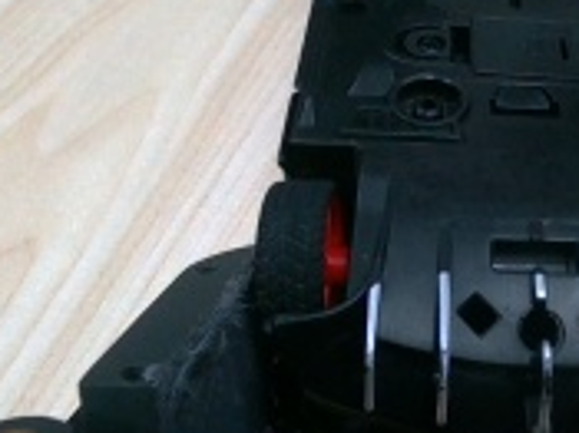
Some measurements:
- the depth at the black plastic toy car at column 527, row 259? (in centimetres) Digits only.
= 7.4
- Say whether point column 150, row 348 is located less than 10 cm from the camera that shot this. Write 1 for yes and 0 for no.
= 1
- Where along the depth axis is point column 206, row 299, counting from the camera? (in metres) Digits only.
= 0.081
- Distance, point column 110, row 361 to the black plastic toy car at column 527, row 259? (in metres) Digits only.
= 0.042
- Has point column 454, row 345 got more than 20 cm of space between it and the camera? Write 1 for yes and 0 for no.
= 0
